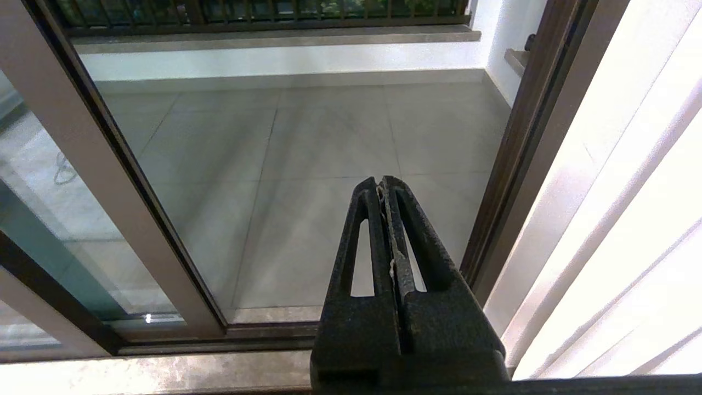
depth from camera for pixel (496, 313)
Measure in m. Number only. 1.13
